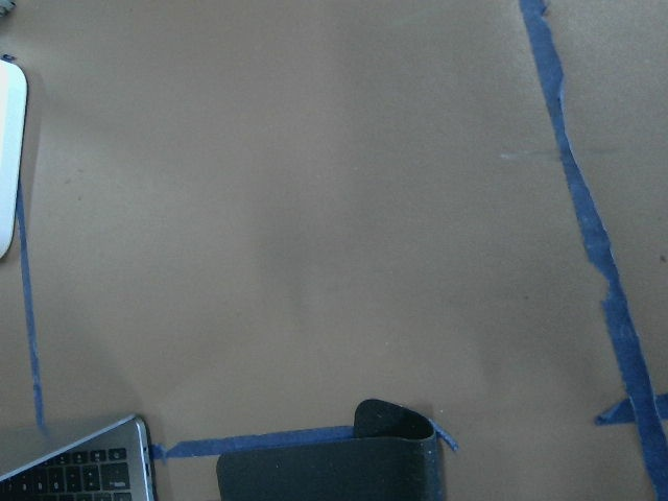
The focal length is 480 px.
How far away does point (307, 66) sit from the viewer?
280 millimetres

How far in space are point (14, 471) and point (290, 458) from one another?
13.8cm

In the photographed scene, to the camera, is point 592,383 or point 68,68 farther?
point 68,68

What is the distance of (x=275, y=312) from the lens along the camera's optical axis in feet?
0.918

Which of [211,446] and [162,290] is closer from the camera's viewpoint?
[211,446]

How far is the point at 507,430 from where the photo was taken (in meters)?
0.220

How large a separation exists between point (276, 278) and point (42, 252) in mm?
221

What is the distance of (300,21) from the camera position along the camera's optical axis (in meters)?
0.284

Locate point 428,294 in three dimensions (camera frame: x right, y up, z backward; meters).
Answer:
(0.046, -0.023, -0.240)

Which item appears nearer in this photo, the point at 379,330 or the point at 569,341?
the point at 569,341

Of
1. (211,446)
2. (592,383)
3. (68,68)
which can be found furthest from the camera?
(68,68)

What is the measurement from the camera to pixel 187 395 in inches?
12.03

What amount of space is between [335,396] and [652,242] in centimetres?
16.6

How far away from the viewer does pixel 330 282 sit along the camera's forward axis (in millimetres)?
265

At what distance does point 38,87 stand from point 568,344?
43.0 centimetres

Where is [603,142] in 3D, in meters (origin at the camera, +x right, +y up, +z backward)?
(0.116, 0.046, -0.209)

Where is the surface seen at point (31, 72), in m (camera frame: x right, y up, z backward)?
(-0.254, 0.147, -0.401)

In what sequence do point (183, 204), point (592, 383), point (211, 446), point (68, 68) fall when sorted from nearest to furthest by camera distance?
1. point (592, 383)
2. point (211, 446)
3. point (183, 204)
4. point (68, 68)

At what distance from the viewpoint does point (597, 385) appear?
20.5 cm

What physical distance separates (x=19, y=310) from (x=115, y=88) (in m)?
0.196

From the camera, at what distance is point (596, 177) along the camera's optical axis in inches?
8.25

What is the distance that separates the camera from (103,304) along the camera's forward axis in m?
0.345

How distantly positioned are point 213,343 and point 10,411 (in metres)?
0.217
